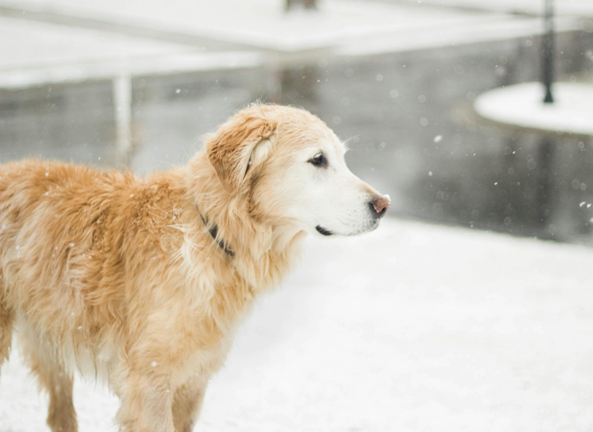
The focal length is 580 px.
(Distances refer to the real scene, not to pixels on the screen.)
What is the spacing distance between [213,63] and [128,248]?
1098 cm

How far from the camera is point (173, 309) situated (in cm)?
261

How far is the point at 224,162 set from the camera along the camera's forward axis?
104 inches

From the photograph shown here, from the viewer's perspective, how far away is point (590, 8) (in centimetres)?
1838

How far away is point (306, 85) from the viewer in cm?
1245

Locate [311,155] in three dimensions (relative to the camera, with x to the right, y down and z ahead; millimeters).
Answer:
(73, -292, 2805)

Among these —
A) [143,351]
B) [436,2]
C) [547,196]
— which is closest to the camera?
[143,351]

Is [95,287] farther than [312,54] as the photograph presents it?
No

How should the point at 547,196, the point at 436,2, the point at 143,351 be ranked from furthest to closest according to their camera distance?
the point at 436,2
the point at 547,196
the point at 143,351

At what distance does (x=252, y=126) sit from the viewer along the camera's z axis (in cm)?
272

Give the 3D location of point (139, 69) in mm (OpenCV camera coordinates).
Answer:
(-3357, -3135, 12398)

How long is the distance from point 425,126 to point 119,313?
9.13 metres

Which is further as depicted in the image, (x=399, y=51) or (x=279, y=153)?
(x=399, y=51)

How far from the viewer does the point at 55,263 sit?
278 centimetres

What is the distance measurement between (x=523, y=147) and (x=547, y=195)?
65.4 inches

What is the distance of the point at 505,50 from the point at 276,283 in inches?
536

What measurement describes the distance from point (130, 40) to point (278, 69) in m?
4.38

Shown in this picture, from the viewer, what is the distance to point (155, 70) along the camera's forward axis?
1236cm

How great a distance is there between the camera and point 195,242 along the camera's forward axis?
108 inches

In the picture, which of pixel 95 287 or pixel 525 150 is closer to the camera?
pixel 95 287

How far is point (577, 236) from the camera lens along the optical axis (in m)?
6.80

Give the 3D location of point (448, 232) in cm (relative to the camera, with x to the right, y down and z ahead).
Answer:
(179, 20, 683)

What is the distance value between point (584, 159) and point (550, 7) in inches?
100
